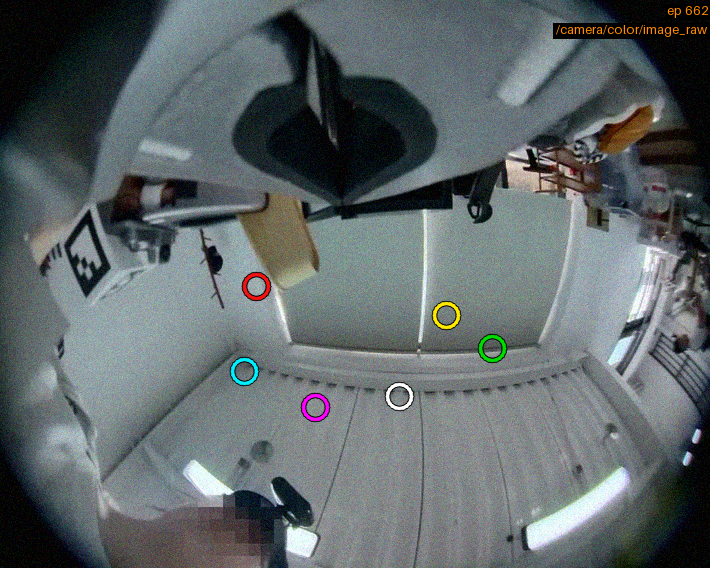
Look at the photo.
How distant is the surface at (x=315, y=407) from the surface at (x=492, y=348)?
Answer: 8.2 ft
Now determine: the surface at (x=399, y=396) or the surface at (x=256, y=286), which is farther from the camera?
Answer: The surface at (x=256, y=286)
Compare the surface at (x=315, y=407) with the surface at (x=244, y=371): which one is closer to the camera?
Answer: The surface at (x=315, y=407)
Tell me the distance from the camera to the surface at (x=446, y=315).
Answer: 6.0 ft
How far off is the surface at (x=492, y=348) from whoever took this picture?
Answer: 5.9 ft
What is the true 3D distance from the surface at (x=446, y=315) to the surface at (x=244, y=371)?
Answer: 11.1 ft
